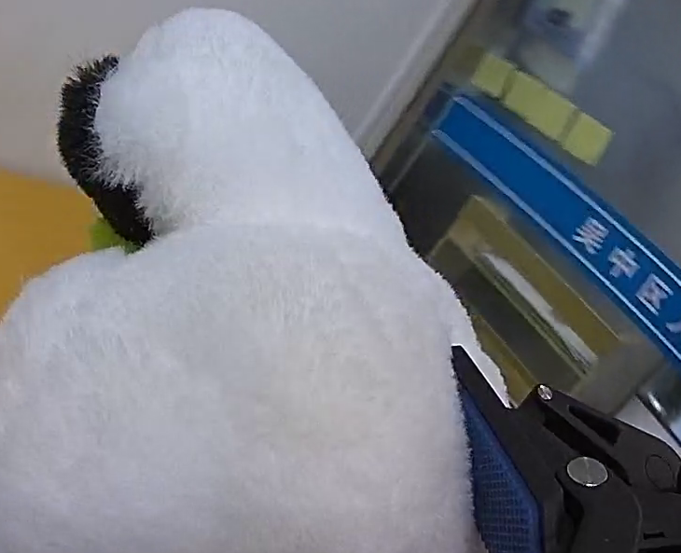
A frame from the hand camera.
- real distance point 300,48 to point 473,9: 41.7 centimeters.
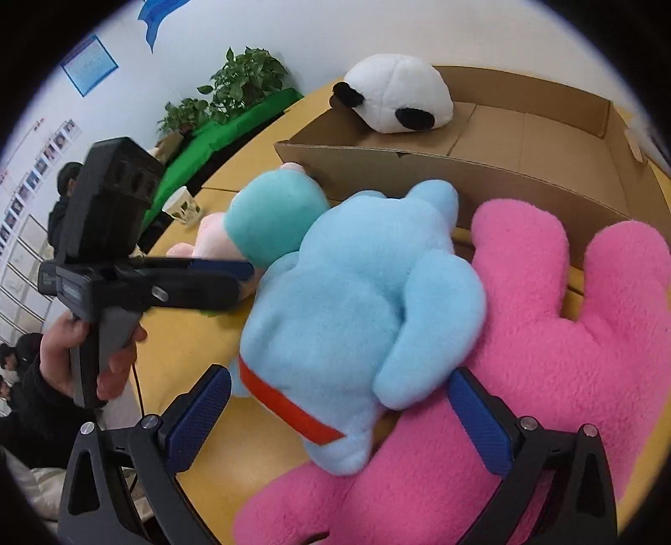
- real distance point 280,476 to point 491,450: 14.6 centimeters.
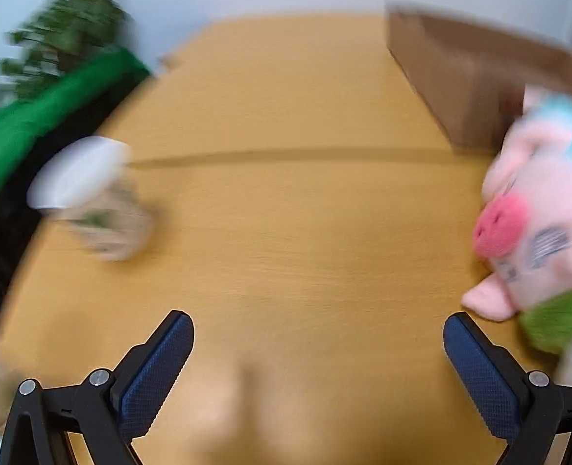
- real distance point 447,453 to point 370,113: 38.1 centimeters.
